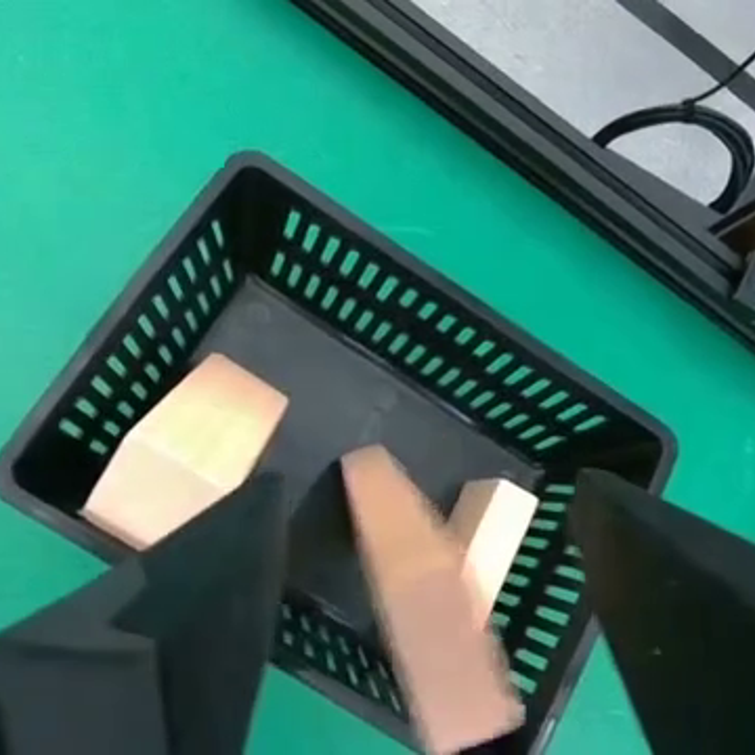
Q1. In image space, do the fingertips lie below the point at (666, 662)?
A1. no

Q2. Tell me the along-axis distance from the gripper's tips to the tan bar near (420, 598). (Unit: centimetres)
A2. 5.6 cm

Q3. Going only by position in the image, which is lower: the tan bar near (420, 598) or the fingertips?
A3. the tan bar near (420, 598)

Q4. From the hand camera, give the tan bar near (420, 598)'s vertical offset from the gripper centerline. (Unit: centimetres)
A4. 6.4 cm down

